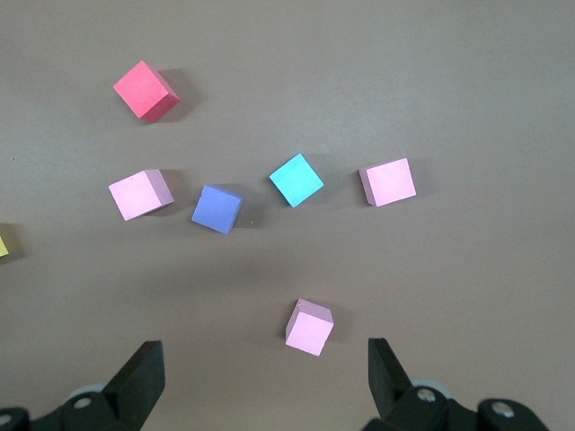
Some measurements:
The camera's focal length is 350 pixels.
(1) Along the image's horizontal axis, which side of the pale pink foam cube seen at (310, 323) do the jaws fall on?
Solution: left
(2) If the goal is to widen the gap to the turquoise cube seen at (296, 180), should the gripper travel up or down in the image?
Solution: down
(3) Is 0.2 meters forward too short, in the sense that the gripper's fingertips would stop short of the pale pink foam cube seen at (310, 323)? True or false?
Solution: true
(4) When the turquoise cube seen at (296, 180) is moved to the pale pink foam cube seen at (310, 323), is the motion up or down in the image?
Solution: down
